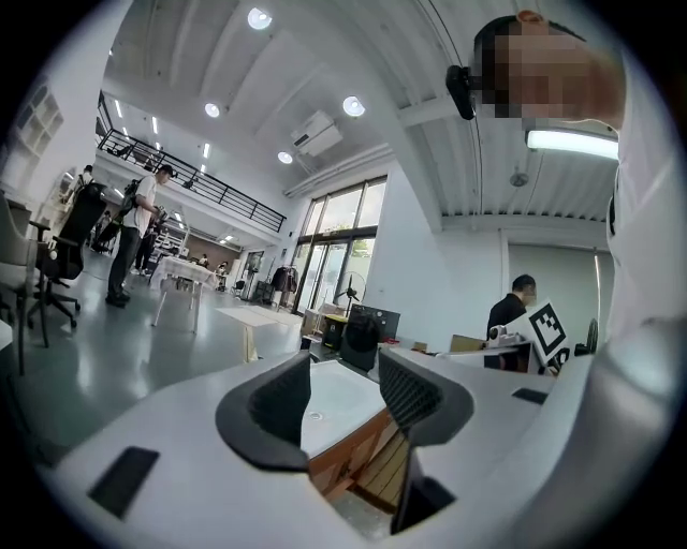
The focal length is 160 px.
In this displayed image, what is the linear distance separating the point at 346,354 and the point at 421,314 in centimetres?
130.4

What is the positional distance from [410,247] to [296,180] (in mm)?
5704

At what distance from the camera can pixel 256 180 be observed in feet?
17.340

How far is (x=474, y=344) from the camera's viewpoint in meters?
1.710

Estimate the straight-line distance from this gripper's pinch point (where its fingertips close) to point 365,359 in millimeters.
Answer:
2119

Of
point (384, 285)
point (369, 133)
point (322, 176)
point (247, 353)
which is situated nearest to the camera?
point (247, 353)

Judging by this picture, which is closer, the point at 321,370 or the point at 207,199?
the point at 321,370

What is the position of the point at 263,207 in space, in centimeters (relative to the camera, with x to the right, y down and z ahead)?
(-307.9, -253.3, 565.1)

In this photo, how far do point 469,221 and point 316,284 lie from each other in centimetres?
379.9

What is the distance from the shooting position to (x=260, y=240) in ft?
19.973

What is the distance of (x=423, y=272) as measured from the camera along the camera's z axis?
8.270 ft

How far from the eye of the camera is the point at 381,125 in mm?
1097

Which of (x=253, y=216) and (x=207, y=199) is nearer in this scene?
(x=207, y=199)

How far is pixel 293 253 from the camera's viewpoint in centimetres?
542.1

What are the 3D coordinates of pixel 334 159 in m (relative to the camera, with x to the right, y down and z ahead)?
(-0.306, -3.905, 4.888)

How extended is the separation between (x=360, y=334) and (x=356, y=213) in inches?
126.79

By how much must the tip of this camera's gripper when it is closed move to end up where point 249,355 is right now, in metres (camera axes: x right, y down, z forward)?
(-0.280, 0.187, 0.293)

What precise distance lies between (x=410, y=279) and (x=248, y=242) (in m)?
6.916

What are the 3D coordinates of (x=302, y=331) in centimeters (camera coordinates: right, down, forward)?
(-81.0, 116.8, 303.8)

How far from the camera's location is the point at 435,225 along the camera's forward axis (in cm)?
236.5

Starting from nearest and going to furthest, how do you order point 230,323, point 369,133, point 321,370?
point 321,370
point 230,323
point 369,133

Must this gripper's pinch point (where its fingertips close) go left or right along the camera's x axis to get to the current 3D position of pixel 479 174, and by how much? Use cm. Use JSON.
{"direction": "right", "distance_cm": 155.2}

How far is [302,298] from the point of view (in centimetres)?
471.9

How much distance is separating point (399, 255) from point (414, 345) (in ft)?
5.166

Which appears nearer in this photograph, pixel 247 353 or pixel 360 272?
pixel 247 353

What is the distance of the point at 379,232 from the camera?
332.2 centimetres

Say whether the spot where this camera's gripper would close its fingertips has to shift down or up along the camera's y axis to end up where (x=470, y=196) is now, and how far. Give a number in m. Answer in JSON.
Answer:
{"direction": "up", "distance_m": 1.109}
